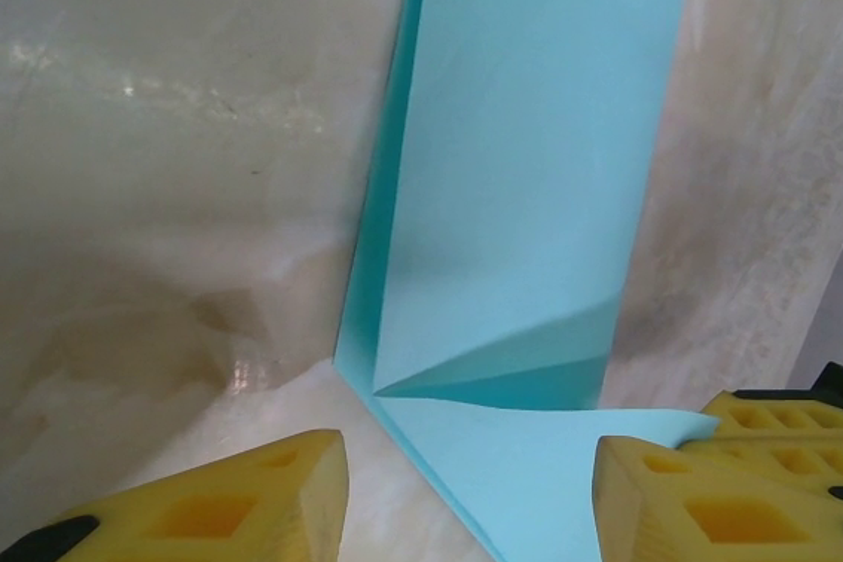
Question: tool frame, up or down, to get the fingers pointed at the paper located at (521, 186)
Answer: Move the gripper up.

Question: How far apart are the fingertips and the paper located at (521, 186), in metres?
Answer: I estimate 0.065m.

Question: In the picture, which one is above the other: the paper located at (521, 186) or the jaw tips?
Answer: The paper located at (521, 186) appears above the jaw tips in the picture.

